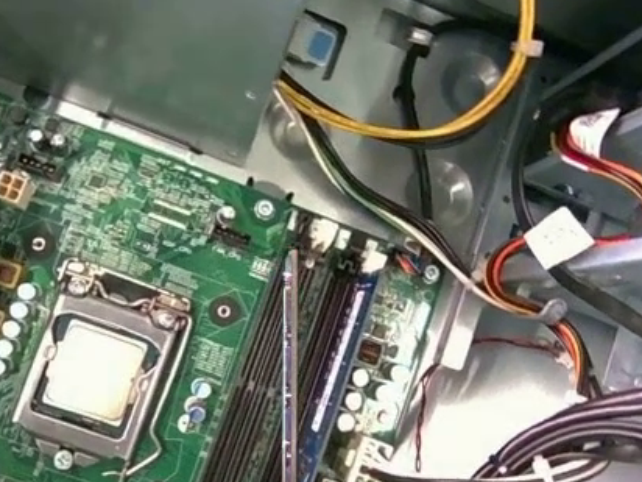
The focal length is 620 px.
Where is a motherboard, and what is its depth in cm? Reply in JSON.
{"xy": [19, 340], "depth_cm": 23.1}
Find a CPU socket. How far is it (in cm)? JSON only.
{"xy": [109, 354], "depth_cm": 23.1}
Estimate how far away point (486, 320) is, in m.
0.269
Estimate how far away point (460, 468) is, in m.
0.268
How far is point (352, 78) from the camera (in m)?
0.267
